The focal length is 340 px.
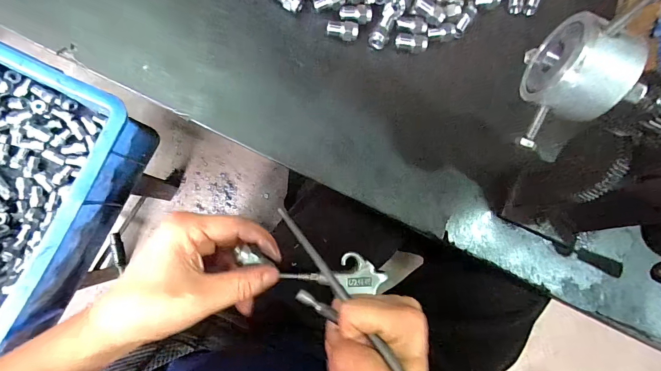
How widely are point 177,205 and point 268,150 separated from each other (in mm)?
624

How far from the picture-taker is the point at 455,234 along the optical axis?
0.33 m

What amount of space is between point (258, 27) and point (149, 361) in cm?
33.7

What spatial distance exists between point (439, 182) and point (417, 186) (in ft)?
0.07

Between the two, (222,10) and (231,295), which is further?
(222,10)

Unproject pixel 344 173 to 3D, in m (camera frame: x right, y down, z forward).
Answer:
(0.014, -0.012, 0.321)

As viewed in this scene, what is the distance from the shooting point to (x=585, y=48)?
0.510 feet

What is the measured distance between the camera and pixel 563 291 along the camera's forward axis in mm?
342

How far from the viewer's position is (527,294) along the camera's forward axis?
397 millimetres

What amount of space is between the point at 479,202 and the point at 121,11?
38.0cm

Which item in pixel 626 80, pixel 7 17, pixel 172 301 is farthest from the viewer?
pixel 7 17

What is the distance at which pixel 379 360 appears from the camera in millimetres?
206

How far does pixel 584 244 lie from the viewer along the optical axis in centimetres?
34.5

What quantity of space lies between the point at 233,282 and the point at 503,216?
10.19 inches

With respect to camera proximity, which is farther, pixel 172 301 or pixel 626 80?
pixel 172 301

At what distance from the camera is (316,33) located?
326 millimetres

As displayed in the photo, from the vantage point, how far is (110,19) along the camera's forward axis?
309 millimetres

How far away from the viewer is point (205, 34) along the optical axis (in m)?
0.32

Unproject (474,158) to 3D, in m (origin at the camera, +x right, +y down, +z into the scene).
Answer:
(0.141, -0.027, 0.333)

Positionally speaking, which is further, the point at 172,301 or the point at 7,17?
the point at 7,17

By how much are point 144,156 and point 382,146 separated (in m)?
0.36

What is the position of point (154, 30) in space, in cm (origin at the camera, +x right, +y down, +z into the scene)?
(-16.1, -14.2, 31.3)

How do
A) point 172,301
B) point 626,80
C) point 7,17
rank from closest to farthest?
point 626,80 → point 172,301 → point 7,17
